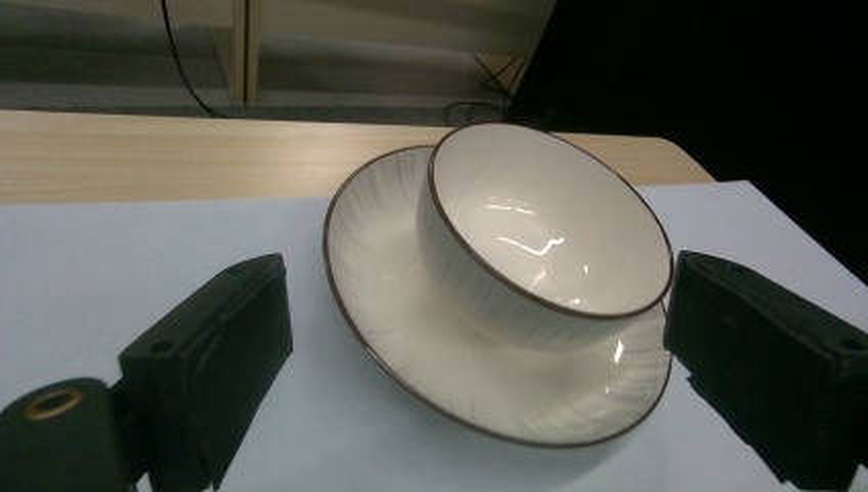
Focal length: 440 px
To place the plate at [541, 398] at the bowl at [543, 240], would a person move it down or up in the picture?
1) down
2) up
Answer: 2) up
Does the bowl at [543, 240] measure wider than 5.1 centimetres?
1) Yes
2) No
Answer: 1) Yes
